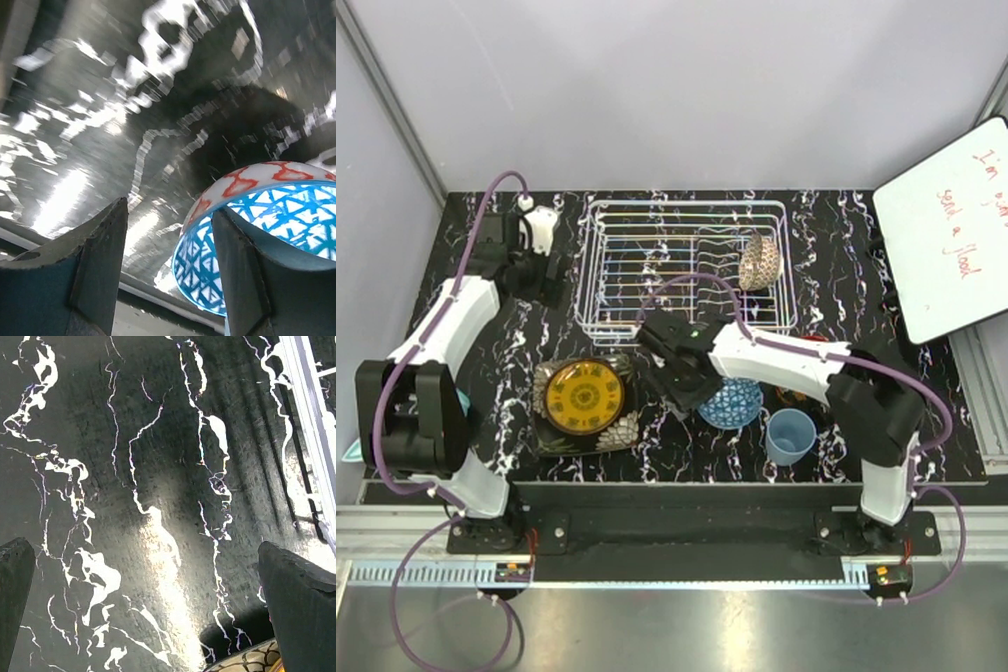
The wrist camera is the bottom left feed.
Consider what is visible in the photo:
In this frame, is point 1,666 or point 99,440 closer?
point 1,666

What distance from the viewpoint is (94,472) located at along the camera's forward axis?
27.0 centimetres

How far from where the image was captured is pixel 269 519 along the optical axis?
0.26 metres

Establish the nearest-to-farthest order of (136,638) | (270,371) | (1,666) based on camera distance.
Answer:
(1,666) → (270,371) → (136,638)

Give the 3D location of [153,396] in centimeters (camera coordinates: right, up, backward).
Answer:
(-1.0, 7.2, -25.9)

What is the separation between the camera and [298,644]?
0.377 ft

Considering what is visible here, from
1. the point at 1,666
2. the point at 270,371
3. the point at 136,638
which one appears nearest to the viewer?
the point at 1,666

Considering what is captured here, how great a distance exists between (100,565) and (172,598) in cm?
5.7

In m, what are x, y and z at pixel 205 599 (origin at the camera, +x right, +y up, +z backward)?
(0.026, -0.067, -0.277)

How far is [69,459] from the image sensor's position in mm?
270

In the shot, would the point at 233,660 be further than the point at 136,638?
No

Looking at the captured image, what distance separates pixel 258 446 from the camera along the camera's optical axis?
0.26m

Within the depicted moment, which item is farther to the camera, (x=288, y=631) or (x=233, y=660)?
(x=233, y=660)

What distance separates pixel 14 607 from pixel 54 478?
159mm

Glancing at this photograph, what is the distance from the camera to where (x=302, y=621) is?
0.11 metres

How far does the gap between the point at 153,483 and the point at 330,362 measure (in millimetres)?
136

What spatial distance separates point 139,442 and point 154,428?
0.01m

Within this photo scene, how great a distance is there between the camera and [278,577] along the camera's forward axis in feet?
0.43

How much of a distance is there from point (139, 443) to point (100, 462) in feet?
0.10

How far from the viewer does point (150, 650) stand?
28.6 cm

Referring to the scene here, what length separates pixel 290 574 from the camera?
121mm

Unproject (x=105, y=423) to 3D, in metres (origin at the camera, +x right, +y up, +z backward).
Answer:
(-0.043, 0.055, -0.264)

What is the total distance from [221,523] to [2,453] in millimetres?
163
